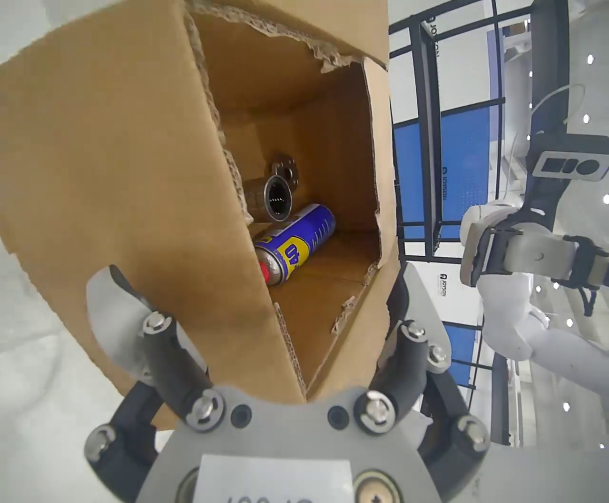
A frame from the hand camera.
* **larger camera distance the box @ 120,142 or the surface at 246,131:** surface at 246,131
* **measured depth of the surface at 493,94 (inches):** 76.5
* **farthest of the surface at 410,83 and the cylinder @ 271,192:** surface at 410,83
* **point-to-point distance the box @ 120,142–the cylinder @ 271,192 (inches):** 7.6
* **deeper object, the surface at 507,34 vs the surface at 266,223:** surface at 507,34
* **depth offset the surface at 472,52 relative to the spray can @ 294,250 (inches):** 61.8
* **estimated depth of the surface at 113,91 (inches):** 3.4
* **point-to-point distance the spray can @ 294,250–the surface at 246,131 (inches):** 6.8
